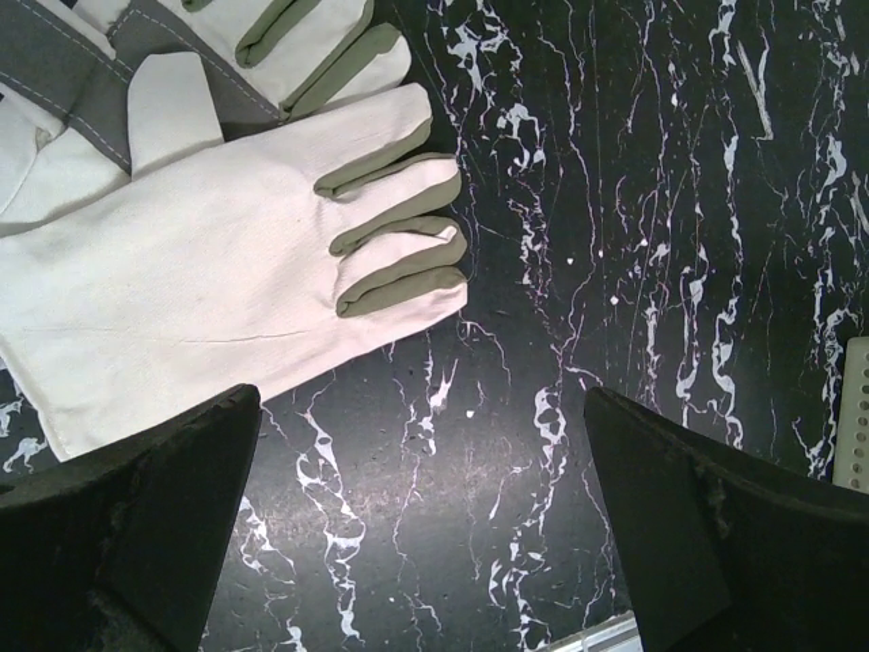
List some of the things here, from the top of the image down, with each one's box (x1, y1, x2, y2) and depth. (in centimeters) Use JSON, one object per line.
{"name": "white work glove", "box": [73, 0, 411, 118], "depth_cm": 28.2}
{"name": "white work glove", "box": [0, 54, 467, 460], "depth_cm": 28.6}
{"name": "beige perforated plastic object", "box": [834, 337, 869, 493], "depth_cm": 48.5}

